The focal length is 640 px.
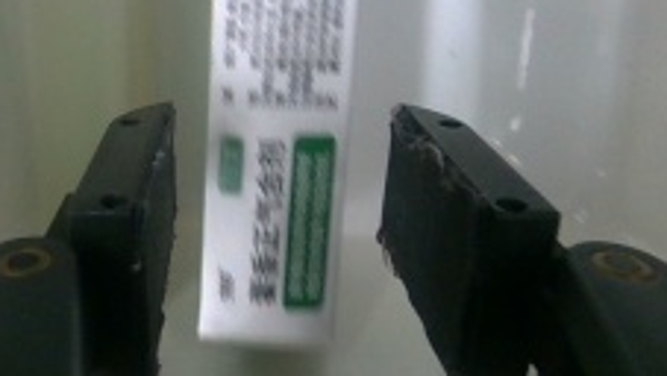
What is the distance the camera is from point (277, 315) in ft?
0.435

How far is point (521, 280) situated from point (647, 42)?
171 millimetres

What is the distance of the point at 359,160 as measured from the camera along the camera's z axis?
226mm

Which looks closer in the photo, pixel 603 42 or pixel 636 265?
pixel 636 265

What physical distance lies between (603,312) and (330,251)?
6.5 cm

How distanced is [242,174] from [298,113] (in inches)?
0.64

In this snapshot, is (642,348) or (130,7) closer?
(642,348)

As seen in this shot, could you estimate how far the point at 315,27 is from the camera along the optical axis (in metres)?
0.118

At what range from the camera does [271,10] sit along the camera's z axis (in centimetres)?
11.6

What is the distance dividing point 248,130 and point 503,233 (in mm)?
57

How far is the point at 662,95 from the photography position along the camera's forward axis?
22.8cm

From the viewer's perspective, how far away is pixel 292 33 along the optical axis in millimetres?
118

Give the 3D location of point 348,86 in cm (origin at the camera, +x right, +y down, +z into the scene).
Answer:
(0.2, -1.9, 12.1)

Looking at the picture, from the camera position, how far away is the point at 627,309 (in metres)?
0.071

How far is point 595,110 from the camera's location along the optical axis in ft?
0.748

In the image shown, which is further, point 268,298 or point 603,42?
point 603,42

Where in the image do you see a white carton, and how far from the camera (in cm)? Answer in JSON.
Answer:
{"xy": [289, 54], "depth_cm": 11.8}

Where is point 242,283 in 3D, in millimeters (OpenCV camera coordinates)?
(-19, 19, 130)
